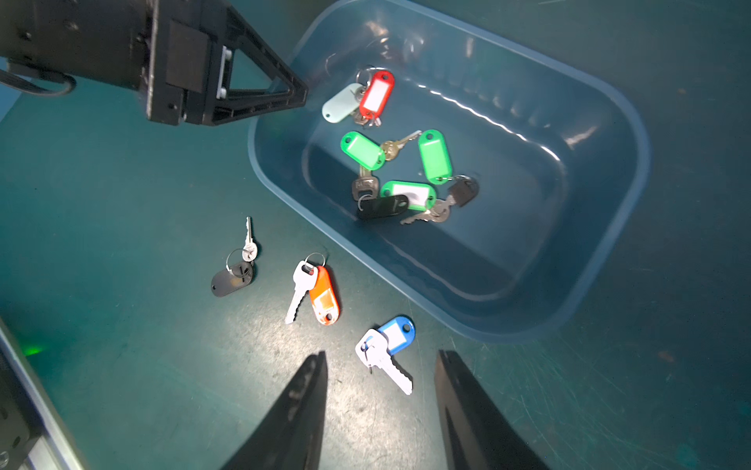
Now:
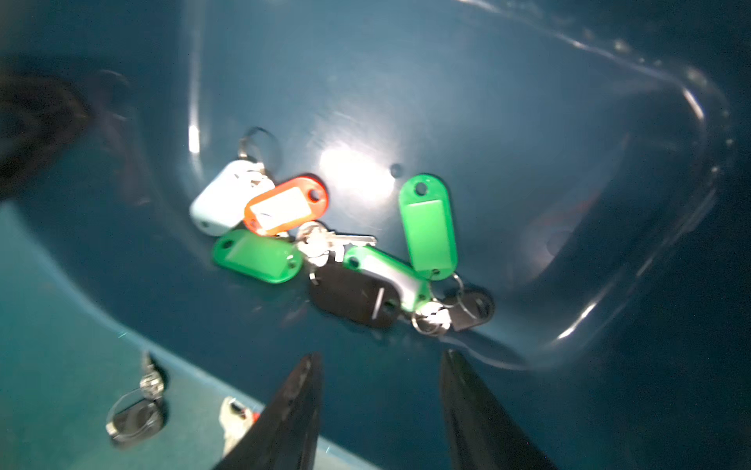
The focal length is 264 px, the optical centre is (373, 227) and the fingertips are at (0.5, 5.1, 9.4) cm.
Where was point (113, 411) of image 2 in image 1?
[227, 262]
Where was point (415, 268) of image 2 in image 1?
[428, 178]
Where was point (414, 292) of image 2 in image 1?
[425, 196]
